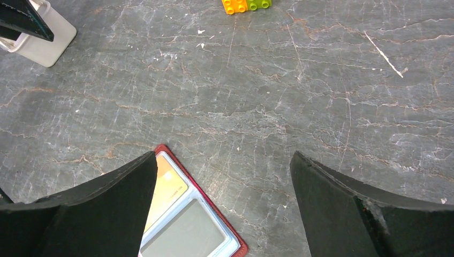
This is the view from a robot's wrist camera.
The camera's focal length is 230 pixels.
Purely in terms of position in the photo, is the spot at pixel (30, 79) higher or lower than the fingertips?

Higher

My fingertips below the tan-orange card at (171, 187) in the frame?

No

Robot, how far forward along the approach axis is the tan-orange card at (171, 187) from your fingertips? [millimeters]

33mm

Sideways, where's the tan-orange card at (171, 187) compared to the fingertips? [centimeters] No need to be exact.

6cm to the left

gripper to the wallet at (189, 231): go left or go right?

Left

